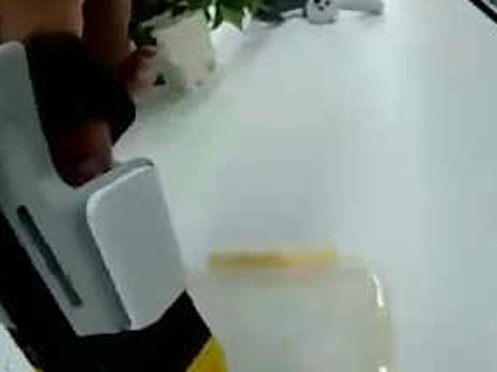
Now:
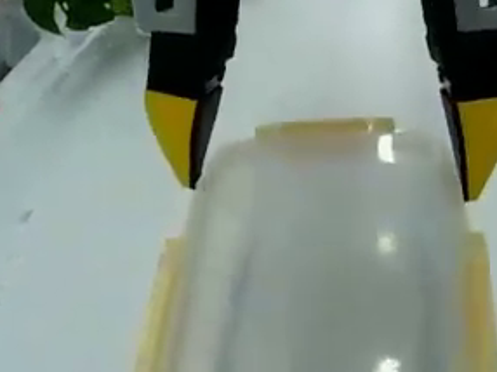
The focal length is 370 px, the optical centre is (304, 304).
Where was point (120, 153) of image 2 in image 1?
hidden
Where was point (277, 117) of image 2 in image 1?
[255, 211]
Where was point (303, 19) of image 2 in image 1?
[290, 92]
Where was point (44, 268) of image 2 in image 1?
hidden
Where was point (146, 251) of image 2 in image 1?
hidden
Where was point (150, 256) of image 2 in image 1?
hidden
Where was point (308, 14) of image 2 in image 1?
[296, 85]
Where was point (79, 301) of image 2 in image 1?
out of view
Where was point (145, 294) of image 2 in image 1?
out of view
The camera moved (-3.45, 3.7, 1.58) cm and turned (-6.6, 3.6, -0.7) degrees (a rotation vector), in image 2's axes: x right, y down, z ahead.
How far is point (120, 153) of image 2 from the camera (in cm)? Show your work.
Match in image 1: hidden, so can't triangulate
Depth by eye ≈ 27.9 cm
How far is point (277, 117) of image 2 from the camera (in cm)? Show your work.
Match in image 1: (255, 211)
Lens distortion: too large to triangulate
Depth by eye ≈ 25.8 cm
